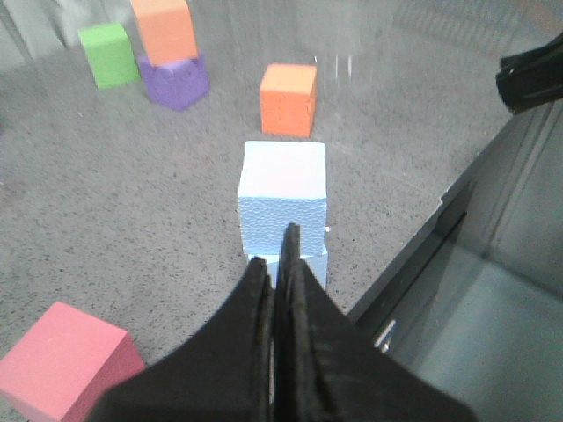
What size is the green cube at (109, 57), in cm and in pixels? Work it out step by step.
Actual size ≈ 8.6 cm
Edge pixels: (100, 25), (118, 85)
Apparent size = √((118 - 100)² + (85 - 25)²) = 63 px
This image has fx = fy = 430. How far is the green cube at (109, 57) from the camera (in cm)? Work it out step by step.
Distance from the camera = focal length · actual size / apparent size = 430 · 8.6 / 63 = 58.7 cm
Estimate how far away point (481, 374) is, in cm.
117.4
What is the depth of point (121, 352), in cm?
28.0
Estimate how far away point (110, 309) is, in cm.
36.0
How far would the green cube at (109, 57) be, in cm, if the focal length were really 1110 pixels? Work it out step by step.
Distance from the camera = focal length · actual size / apparent size = 1110 · 8.6 / 63 = 151.5 cm
